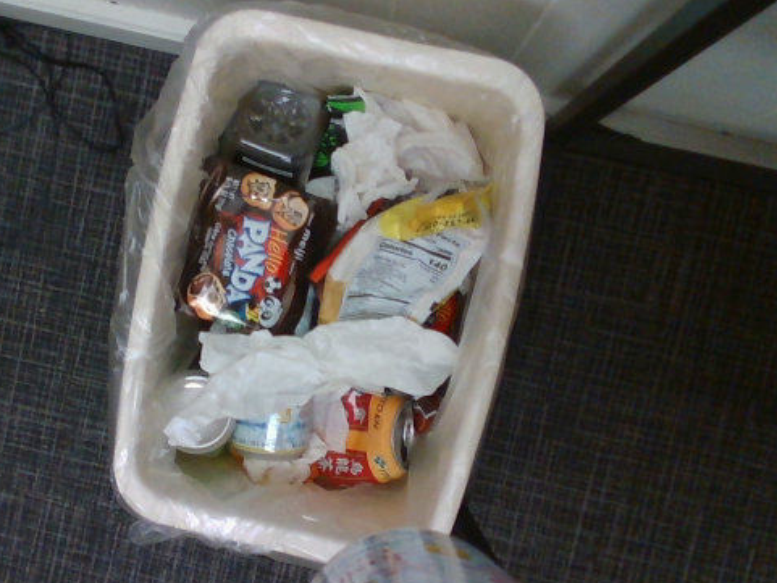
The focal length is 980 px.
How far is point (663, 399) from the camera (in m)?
0.992
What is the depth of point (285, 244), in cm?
67.7
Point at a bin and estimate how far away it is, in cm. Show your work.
Location: (296, 44)
Opposite edges: (123, 251), (510, 323)
Size in the image = sqrt((510 - 123)^2 + (323 - 251)^2) = 394 px
True size: about 25.3 cm
Depth = focal length * true size / size in the image = 980 * 25.3 / 394 = 62.9 cm
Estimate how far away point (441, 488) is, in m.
0.626
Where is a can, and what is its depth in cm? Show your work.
Location: (378, 419)
Opposite edges: (359, 484), (370, 394)
Size in the image = sqrt((370 - 359)^2 + (484 - 394)^2) = 91 px
True size: about 7.1 cm
Depth = focal length * true size / size in the image = 980 * 7.1 / 91 = 76.5 cm
